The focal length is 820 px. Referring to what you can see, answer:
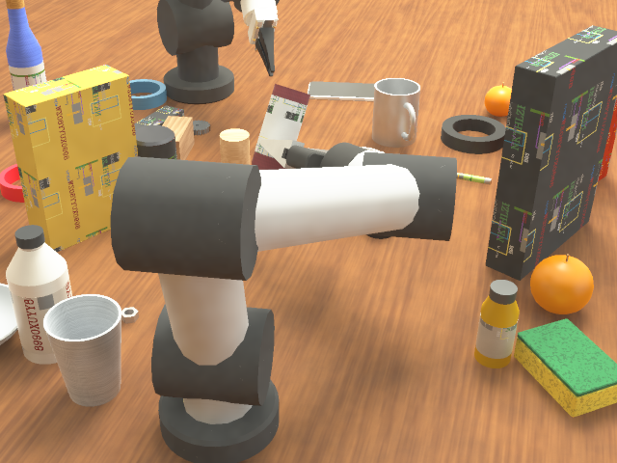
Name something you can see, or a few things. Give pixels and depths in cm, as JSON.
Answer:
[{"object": "nut", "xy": [129, 314], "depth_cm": 103.8}, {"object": "bottle", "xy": [497, 325], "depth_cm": 92.8}]

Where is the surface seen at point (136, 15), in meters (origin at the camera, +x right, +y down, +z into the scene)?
(-0.432, -0.541, 2.064)

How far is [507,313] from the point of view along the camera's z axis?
0.923 metres

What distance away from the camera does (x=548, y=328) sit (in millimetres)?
967

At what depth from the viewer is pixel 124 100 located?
3.738 feet

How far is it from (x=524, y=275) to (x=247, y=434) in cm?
48.2

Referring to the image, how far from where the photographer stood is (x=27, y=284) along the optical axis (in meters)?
0.900

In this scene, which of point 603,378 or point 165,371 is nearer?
point 165,371

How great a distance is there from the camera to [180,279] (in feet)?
2.265

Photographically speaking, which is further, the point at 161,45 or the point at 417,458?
the point at 161,45

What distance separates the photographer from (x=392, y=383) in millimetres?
938

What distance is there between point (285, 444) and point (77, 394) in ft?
0.766

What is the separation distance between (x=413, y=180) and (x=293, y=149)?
18.0cm

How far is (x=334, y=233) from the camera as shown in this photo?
803 mm

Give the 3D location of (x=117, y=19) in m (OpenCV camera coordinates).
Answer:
(-0.474, -0.524, 2.037)

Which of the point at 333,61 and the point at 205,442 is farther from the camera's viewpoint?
the point at 333,61

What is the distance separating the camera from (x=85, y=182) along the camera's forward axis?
1.146m

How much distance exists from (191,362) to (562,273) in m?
0.486
